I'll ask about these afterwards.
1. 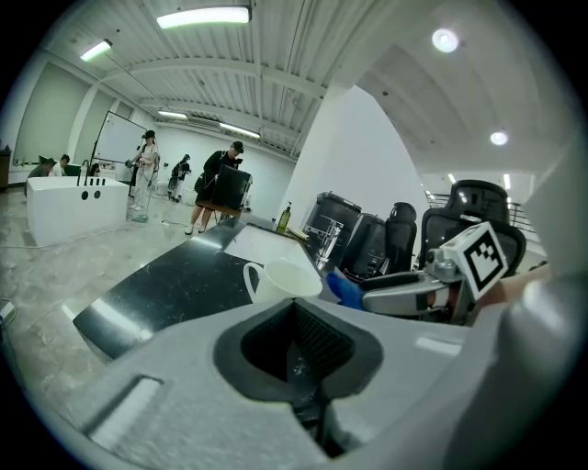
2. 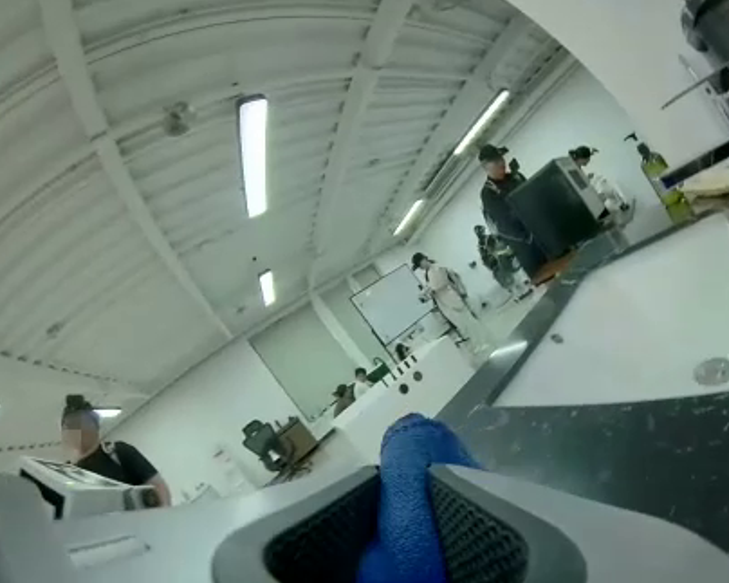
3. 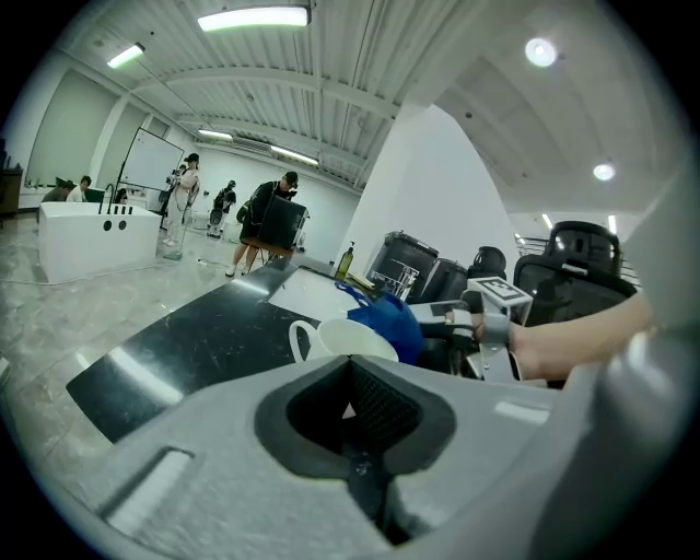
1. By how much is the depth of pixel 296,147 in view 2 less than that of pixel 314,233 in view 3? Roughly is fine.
184 centimetres
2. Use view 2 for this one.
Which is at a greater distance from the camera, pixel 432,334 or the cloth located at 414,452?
pixel 432,334
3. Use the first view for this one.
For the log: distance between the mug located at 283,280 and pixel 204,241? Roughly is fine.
~27 centimetres
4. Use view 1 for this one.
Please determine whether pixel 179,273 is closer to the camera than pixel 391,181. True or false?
true
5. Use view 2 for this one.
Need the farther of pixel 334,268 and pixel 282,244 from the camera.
pixel 334,268
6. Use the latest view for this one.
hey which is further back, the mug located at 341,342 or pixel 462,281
pixel 462,281
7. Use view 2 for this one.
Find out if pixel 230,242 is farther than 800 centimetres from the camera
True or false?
false
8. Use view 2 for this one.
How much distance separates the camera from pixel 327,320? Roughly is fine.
~514 centimetres
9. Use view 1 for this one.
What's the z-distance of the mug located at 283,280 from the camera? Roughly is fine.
~20 centimetres
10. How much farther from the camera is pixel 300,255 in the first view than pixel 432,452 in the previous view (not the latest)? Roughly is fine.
46 centimetres
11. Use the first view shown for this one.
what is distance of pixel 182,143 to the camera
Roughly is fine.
~354 centimetres
